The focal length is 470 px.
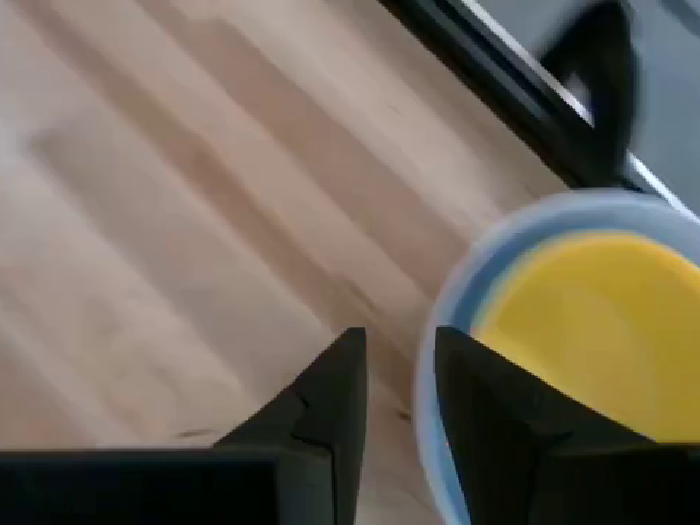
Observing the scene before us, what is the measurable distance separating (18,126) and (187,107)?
0.08m

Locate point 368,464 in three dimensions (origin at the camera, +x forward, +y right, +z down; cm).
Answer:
(21.3, 0.8, 9.1)

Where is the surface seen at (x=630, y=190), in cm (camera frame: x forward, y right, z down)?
(23.2, 14.0, -3.6)

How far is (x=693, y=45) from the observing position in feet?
3.92

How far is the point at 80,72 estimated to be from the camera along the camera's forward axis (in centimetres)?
23.1

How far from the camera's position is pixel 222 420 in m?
0.21

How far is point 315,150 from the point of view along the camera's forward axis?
0.24 metres

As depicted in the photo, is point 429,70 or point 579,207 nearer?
point 579,207

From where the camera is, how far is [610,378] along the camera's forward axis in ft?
0.71

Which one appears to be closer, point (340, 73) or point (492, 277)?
point (492, 277)

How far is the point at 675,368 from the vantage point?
0.668ft

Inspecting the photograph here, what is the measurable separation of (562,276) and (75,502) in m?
0.20

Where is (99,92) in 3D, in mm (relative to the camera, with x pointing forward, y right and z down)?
(230, -121, -82)

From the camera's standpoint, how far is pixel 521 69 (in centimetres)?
24.3

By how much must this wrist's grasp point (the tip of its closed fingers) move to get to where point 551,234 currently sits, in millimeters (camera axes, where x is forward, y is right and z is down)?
(77, 67, -30)

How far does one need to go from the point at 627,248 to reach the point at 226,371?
0.18m

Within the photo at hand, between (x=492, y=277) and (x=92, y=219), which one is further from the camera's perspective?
(x=92, y=219)

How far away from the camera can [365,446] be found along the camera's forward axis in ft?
0.70

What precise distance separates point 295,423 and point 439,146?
20.7 centimetres

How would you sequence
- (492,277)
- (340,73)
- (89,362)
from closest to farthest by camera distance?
(492,277) → (89,362) → (340,73)

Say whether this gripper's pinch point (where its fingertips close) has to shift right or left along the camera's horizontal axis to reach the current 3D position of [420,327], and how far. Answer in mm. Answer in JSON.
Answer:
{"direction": "right", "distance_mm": 20}

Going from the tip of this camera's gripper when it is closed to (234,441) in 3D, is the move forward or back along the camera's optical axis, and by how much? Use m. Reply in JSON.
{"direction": "back", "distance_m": 0.049}

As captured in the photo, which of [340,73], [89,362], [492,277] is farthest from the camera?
[340,73]

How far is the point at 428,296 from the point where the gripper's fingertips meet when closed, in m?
0.12

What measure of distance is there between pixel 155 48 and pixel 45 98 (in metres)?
0.06

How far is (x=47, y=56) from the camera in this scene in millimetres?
231

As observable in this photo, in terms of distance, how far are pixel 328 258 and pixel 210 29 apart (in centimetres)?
13.4
